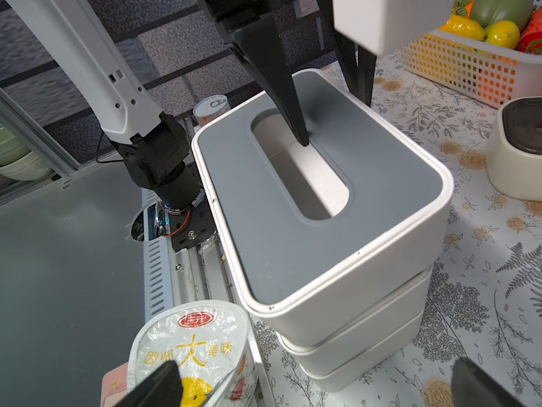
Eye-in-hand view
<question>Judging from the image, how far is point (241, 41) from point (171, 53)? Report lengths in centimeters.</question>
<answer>It comes to 61.8 cm.</answer>
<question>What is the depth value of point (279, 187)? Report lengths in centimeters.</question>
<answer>Somewhere near 16.7 cm.</answer>
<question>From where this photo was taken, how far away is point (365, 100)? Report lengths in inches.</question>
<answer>About 7.7 in.</answer>
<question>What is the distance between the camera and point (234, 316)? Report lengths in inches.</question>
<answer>Looks like 9.2 in.</answer>
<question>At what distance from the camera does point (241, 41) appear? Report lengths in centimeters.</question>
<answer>Roughly 15.3 cm.</answer>
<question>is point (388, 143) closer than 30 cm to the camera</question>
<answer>yes</answer>
